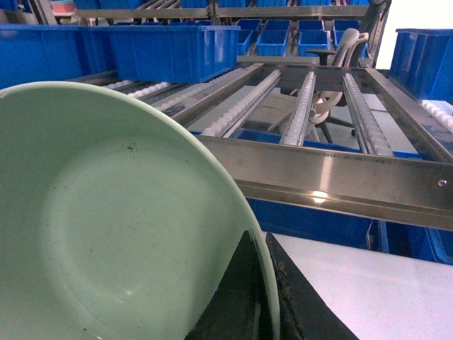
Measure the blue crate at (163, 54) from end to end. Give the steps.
True size: about 46.3 cm
Endpoints: (115, 54), (236, 54)
Size in the image = 236 - 115 = 121 px
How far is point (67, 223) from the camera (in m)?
0.13
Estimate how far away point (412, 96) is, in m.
0.78
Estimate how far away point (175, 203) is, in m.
0.11
